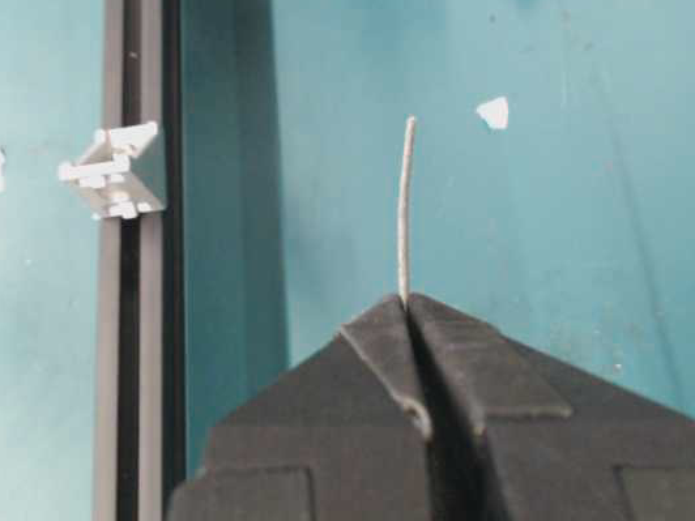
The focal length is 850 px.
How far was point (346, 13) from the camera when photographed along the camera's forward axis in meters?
0.303

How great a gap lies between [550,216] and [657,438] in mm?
189

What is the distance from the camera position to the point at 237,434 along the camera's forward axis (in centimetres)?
8.3

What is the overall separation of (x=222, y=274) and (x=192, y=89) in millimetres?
71

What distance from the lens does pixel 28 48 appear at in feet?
1.049

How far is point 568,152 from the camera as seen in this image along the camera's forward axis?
10.71 inches

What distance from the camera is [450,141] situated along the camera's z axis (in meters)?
0.280

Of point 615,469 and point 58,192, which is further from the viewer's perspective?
point 58,192

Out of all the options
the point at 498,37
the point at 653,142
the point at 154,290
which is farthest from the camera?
the point at 498,37

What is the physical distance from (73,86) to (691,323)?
22.5 centimetres

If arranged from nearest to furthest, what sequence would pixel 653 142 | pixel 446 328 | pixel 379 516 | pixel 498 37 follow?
pixel 379 516 → pixel 446 328 → pixel 653 142 → pixel 498 37

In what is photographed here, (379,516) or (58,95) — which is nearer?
(379,516)

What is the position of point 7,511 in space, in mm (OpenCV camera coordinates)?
(-107, 79, 261)

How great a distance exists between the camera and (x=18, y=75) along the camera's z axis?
317 mm

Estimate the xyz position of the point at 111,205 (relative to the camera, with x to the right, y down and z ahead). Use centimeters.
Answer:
(-6.7, -1.6, 24.0)

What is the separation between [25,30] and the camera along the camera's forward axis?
323 millimetres

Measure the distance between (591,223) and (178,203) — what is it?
127mm

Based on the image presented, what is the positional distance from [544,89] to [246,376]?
13.4 centimetres

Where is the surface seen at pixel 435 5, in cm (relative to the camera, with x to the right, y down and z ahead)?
(3.1, -8.8, 29.8)

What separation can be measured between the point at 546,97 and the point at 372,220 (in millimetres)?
70

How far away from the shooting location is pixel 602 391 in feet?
0.311

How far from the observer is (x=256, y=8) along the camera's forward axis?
1.016 ft

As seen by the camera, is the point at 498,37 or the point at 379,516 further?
the point at 498,37
